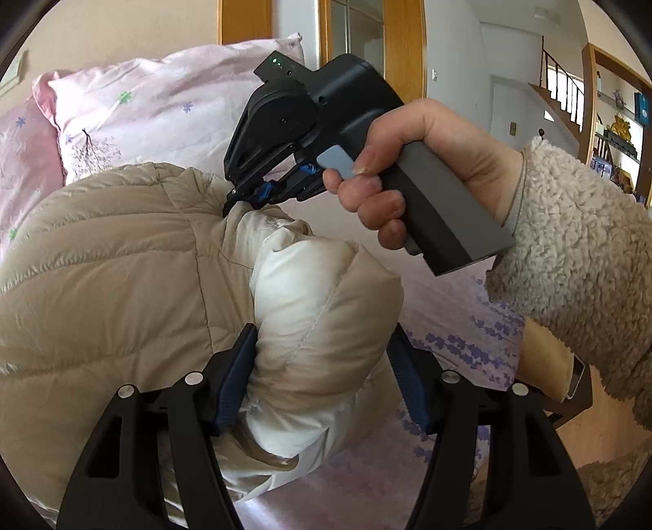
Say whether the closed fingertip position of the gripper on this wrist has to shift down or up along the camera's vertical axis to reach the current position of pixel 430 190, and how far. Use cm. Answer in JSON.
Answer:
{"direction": "up", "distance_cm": 7.0}

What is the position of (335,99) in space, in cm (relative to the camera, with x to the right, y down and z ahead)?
(0.6, -9.4, 12.0)

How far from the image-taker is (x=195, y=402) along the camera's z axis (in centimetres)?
6.3

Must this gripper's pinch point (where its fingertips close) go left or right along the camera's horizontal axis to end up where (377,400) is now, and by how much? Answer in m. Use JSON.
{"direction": "right", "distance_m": 0.031}

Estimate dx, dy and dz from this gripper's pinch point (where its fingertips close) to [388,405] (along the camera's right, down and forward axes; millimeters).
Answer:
(39, 50, 1)

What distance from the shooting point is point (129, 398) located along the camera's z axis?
0.188 feet

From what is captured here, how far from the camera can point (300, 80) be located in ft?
0.410

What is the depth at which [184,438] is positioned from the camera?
0.156ft

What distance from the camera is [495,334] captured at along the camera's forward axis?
0.165 metres

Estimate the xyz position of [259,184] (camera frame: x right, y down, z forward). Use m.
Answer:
(-0.059, -0.072, 0.213)

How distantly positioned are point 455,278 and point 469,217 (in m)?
0.149

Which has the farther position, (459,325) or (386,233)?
(459,325)

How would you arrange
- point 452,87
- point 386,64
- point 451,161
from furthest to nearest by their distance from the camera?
point 452,87, point 386,64, point 451,161

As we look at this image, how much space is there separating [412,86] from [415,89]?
0.097 ft

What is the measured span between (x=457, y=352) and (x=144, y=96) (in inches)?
19.71

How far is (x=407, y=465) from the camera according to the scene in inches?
3.81

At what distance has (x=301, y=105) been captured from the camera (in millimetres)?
124

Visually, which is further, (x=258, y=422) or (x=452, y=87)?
(x=452, y=87)

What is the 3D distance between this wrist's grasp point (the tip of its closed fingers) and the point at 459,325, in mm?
118

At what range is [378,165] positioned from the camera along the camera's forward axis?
0.119 m

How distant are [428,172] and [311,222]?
0.767 ft

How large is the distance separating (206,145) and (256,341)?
0.395 meters

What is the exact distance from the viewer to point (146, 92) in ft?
0.788

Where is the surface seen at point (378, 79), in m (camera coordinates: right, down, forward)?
(0.030, -0.103, 0.109)

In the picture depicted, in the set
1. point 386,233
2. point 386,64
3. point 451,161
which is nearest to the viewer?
point 451,161

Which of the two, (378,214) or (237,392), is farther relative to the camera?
(378,214)
